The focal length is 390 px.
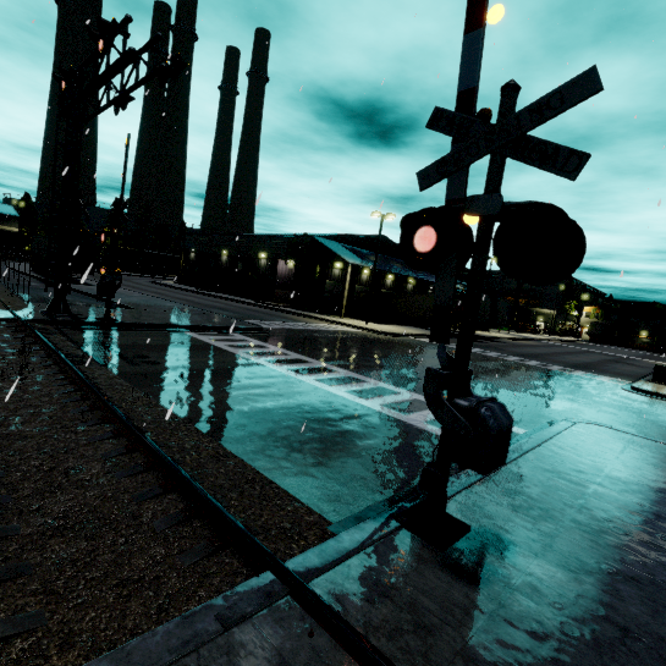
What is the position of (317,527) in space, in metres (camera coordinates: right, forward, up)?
(-0.19, 4.74, -2.35)

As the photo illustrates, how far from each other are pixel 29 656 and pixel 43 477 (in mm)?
2722

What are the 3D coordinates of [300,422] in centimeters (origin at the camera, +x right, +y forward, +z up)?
(-71, 854, -194)

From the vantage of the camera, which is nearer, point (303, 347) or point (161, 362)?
point (161, 362)

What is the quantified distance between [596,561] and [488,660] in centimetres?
238

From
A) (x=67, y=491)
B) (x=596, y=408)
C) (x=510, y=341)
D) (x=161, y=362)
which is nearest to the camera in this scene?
(x=67, y=491)

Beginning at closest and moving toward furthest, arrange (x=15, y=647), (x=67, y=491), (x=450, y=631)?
(x=15, y=647)
(x=450, y=631)
(x=67, y=491)

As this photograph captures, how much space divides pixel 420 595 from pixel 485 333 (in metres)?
51.2

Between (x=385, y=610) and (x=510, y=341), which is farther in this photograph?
(x=510, y=341)

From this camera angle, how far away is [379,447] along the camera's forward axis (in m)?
7.72

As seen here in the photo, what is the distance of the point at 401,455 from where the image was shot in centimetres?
750

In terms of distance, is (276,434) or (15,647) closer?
(15,647)

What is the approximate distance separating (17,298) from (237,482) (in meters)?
20.2

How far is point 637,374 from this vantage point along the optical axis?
28.8m

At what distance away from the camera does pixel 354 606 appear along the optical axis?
3.40m

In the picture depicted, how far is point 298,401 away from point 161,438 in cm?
405

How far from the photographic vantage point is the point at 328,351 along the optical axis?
1878cm

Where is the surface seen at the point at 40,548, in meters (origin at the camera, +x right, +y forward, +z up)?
(-2.74, 3.76, -2.03)

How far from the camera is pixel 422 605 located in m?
3.51

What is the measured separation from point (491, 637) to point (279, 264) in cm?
4356

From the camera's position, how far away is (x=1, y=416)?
259 inches

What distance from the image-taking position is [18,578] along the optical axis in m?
3.37

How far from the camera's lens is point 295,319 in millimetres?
32989
